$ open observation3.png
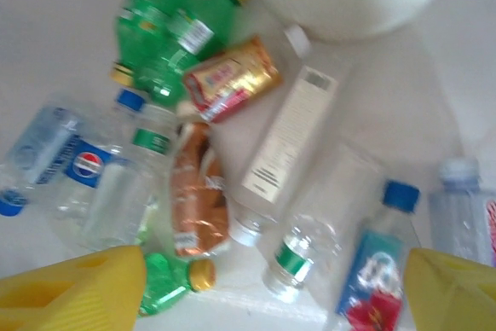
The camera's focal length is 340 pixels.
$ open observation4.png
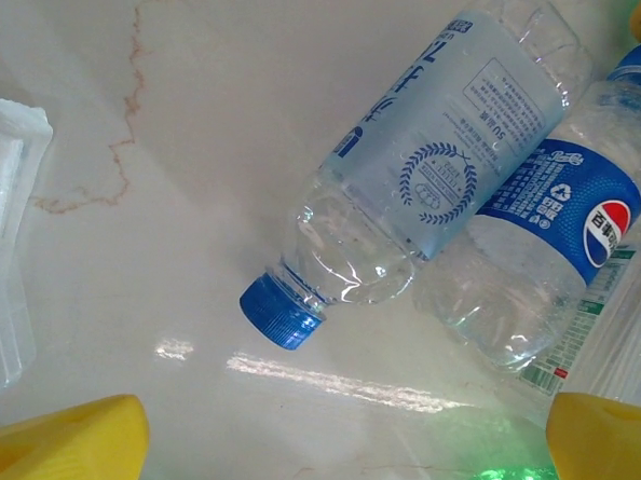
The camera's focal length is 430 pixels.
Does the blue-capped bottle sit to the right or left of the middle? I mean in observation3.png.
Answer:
left
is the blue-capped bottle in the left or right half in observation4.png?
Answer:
right
